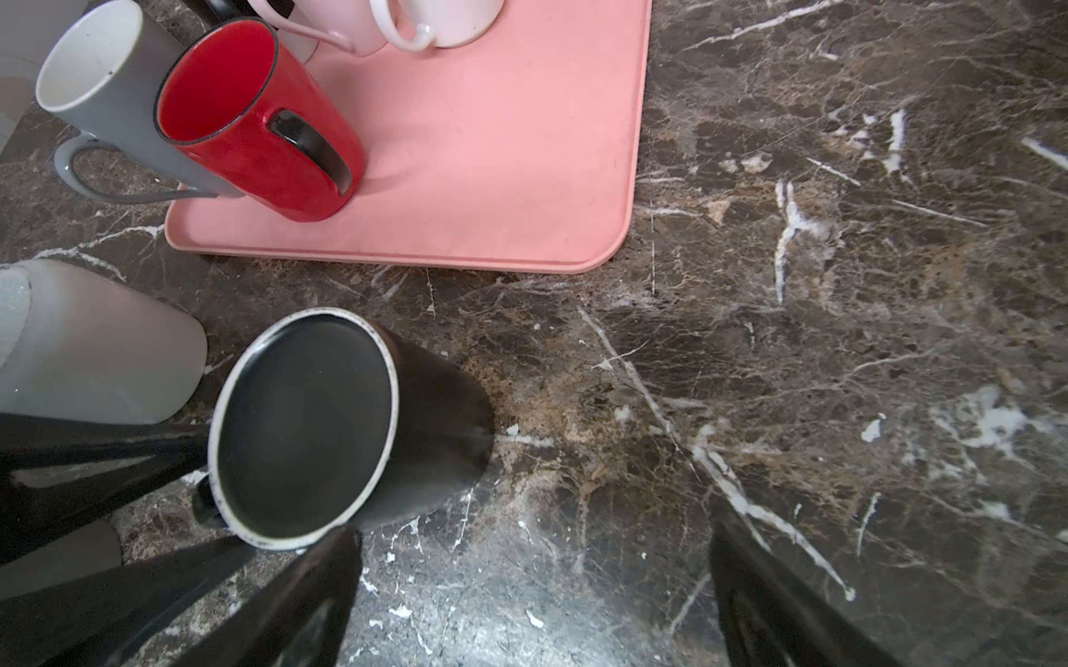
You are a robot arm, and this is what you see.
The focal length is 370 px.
width of the red mug at <295, 137>? Round it.
Answer:
approx. 0.08 meters
Can you estimate how far the red mug at <295, 137> is from the pink tray at <495, 126>? Round it.
Answer:
approx. 0.13 meters
